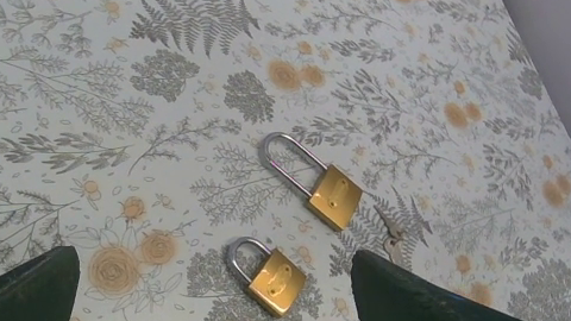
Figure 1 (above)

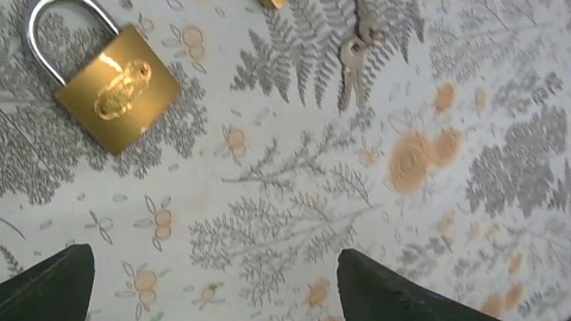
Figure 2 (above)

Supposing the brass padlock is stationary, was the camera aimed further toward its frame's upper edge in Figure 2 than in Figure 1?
no

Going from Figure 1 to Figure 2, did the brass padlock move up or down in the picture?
up

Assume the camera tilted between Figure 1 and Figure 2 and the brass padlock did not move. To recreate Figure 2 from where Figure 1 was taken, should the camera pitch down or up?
down

